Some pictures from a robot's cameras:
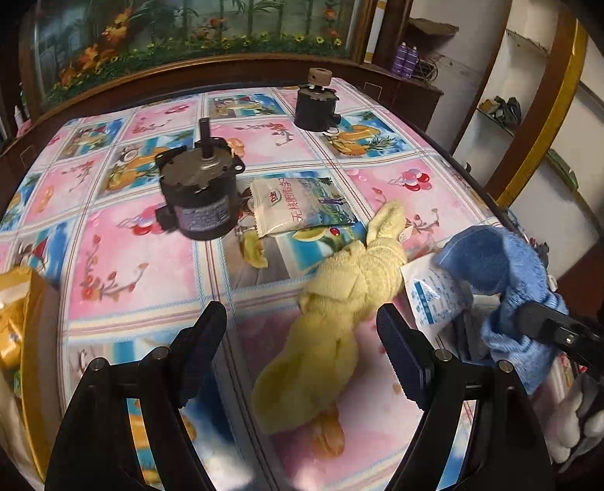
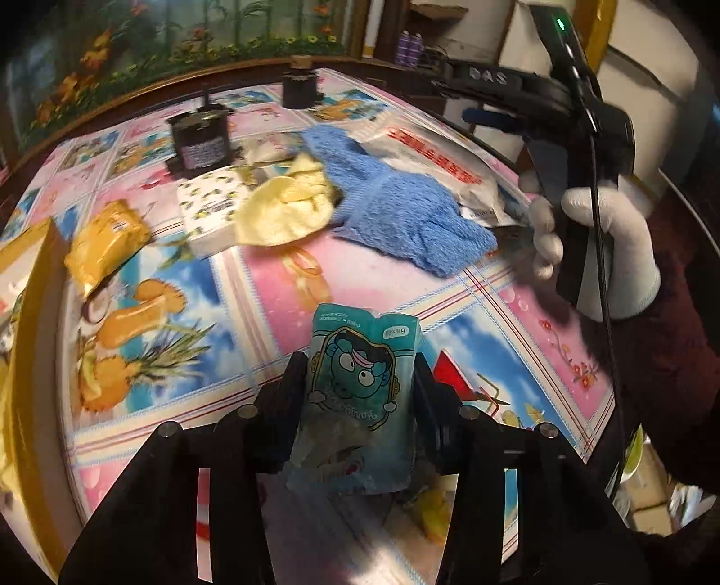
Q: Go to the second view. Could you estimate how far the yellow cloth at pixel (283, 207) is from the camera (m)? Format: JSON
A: {"estimate_m": 0.160}
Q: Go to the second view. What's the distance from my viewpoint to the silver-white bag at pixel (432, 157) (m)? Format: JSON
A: {"estimate_m": 0.161}
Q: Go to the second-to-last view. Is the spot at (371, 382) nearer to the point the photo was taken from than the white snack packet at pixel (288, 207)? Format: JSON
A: {"estimate": true}
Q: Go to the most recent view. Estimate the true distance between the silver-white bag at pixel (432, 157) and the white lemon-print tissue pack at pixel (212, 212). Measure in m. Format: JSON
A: {"estimate_m": 0.146}
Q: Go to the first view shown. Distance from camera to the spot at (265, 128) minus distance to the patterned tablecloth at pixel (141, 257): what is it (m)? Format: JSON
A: {"estimate_m": 0.152}
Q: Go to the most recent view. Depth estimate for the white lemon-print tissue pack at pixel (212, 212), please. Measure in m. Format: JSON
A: {"estimate_m": 0.155}
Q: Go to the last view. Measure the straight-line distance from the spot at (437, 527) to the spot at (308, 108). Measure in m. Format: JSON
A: {"estimate_m": 0.496}
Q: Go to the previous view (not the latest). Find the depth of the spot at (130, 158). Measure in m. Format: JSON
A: {"estimate_m": 0.248}
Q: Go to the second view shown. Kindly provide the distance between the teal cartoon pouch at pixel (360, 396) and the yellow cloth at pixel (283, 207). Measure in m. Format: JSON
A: {"estimate_m": 0.119}
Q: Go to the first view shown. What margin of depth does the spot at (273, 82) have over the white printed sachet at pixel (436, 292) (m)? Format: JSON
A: {"estimate_m": 0.325}
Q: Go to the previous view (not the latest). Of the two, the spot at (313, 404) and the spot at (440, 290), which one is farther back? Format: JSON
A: {"estimate": "spot at (440, 290)"}
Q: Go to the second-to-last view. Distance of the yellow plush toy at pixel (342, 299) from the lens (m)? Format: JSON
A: {"estimate_m": 0.133}
